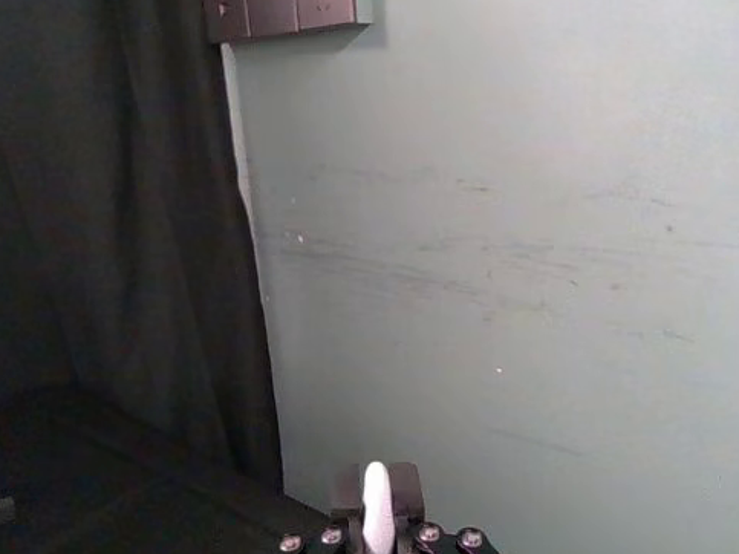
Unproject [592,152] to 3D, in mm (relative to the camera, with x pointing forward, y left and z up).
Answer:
(649, -237, 133)

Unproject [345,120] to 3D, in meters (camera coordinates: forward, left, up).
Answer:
(0.815, 0.034, 0.214)

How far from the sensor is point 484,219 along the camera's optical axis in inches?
29.31

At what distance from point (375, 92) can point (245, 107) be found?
0.24m

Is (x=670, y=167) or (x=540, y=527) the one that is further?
(x=540, y=527)

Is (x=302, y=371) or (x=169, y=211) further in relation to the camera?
(x=302, y=371)

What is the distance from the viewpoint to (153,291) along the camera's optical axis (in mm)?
939

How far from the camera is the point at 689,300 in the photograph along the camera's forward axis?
0.64 m

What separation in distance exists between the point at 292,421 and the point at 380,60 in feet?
2.08

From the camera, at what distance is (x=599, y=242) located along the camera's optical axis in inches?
26.64

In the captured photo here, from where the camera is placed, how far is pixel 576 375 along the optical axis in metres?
0.74

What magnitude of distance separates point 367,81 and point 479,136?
0.557 feet

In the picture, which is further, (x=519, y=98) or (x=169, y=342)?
(x=169, y=342)

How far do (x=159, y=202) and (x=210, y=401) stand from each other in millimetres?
356

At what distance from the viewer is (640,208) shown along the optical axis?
2.106 ft

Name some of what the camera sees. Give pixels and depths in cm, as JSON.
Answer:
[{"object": "dark curtain", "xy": [29, 164], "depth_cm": 79.1}]

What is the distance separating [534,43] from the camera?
64.6 cm

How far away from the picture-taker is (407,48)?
729 millimetres
